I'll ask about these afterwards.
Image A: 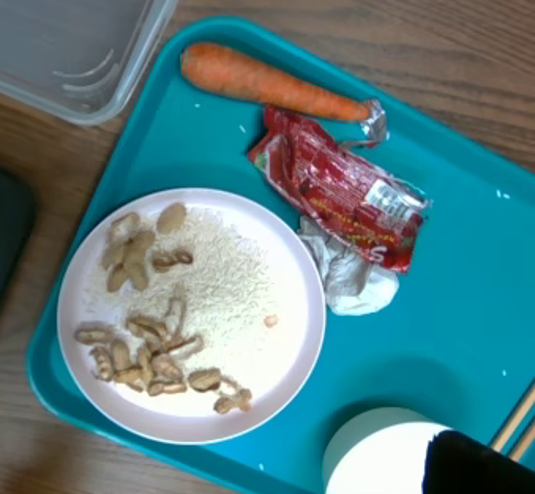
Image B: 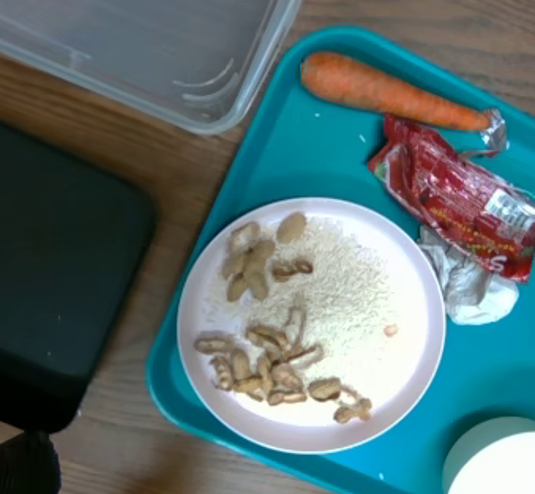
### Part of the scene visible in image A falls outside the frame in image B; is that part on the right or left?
right

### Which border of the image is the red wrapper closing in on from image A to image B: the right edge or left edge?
right edge

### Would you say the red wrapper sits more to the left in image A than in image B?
yes

